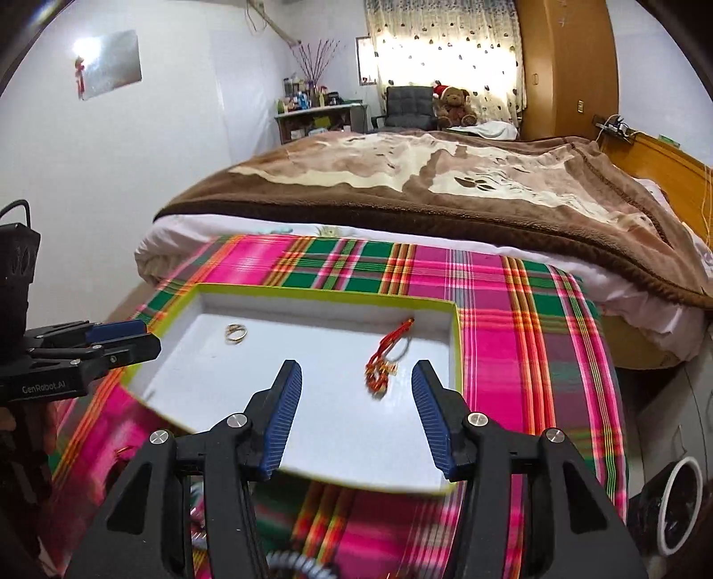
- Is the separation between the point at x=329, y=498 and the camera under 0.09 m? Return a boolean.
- false
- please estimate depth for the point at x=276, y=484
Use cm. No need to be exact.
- approximately 15 cm
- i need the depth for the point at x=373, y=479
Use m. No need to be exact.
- approximately 0.15 m
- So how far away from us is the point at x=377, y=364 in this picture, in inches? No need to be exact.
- approximately 8 in
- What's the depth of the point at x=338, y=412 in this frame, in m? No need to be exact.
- approximately 0.19 m
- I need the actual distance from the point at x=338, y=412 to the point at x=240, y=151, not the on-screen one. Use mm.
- approximately 2144 mm
